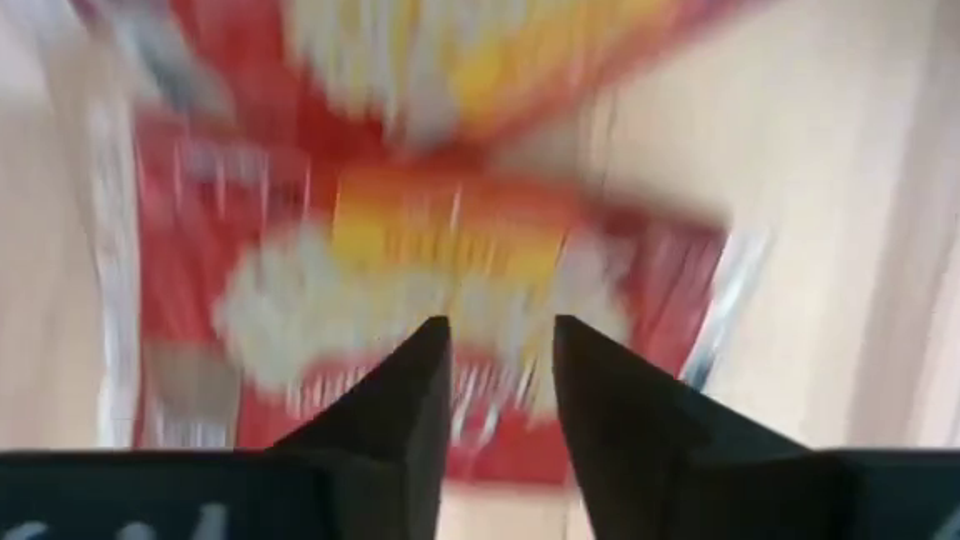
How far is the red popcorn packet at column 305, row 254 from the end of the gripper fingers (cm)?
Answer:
roughly 6.3 cm
